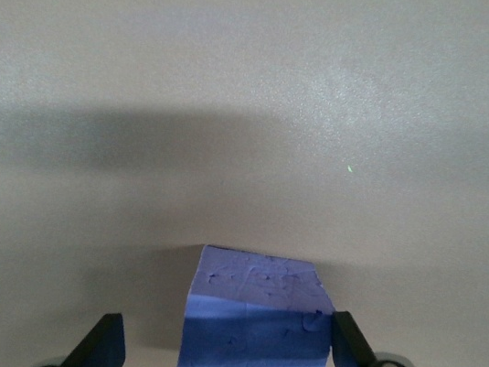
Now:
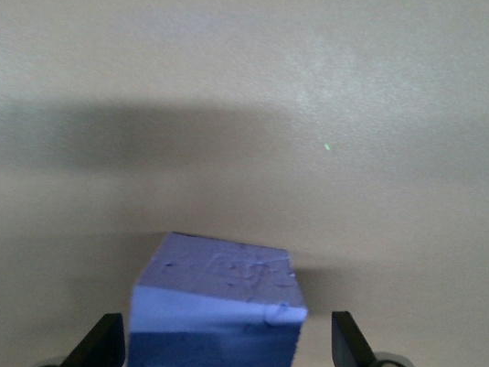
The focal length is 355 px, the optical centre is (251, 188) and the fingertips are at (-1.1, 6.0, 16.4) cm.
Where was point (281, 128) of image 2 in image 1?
[289, 135]
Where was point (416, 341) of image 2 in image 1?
[418, 340]
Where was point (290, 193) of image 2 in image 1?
[299, 199]
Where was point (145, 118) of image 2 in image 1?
[155, 123]
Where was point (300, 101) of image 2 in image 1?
[308, 109]
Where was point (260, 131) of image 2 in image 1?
[268, 138]
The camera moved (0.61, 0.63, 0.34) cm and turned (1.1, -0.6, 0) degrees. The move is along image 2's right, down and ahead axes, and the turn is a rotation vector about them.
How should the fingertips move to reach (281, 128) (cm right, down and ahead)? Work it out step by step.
In image 1: (289, 135)
Lens distortion: small
Without the rotation = (289, 135) rotated by (-1.1, 0.6, 0) degrees = (293, 142)
Parallax in y = 142 - 128 = 14 px
Pixels from centre = 142 - 188 = -46 px
Depth = (focal length * move down - pixels from centre * move ahead) / parallax = (355 * 0.63 - (-46) * 0.34) / 14 = (223.65 - (-15.64)) / 14 = 239.29 / 14 = 17.1 cm
Right of the camera = (x - centre x) * depth / focal length = (281 - 251) * 17.1 / 355 = 1.4 cm
Down from the camera = (y - centre y) * depth / focal length = (128 - 188) * 17.1 / 355 = -2.9 cm
From the fingertips = (right, down, depth) - fingertips = (1.4, -2.9, 17.1) - (-1.1, 6.0, 16.4) = (2.5, -8.9, 0.7) cm
Would the fingertips close on that exact spot? no
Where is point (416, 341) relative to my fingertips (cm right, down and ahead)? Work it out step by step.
In image 1: (418, 340)
Lens distortion: small
Without the rotation = (418, 340) rotated by (-1.1, 0.6, 0) degrees = (424, 349)
Parallax in x = 424 - 416 = 8 px, too small to triangulate
Depth ≈ 19.1 cm
Right of the camera ≈ 9.0 cm
Down from the camera ≈ 8.4 cm
From the fingertips = (right, down, depth) - fingertips = (9.0, 8.4, 19.1) - (-1.1, 6.0, 16.4) = (10.1, 2.4, 2.7) cm
Would the fingertips close on that exact spot? no
